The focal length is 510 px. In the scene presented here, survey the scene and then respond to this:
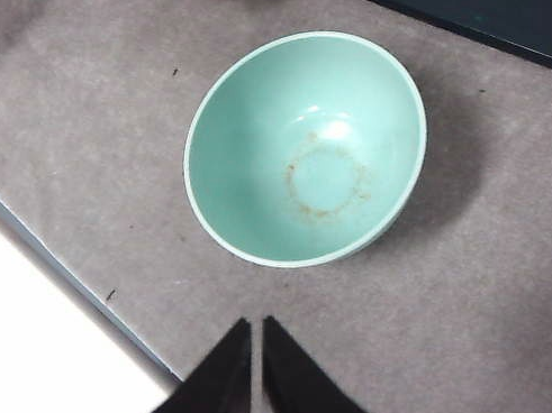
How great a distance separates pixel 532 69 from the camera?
0.27 meters

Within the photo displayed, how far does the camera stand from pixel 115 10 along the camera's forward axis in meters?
0.39

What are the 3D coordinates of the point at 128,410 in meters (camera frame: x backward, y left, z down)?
(-0.292, 0.086, 0.119)

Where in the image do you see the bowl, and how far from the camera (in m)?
(305, 146), 0.295 m

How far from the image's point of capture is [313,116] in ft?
0.95

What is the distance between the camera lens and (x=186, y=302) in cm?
29.9

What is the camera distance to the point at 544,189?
9.96 inches

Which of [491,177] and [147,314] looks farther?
[147,314]

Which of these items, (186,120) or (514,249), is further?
(186,120)

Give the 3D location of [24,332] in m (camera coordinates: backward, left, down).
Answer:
(-0.331, 0.168, 0.084)

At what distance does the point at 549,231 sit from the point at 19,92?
0.38 metres

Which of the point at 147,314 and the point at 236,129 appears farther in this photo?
the point at 147,314

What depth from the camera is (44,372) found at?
31.8cm

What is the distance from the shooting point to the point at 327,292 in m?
0.27

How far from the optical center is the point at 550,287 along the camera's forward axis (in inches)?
9.47

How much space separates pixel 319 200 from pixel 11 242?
8.98 inches

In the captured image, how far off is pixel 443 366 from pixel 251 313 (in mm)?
103
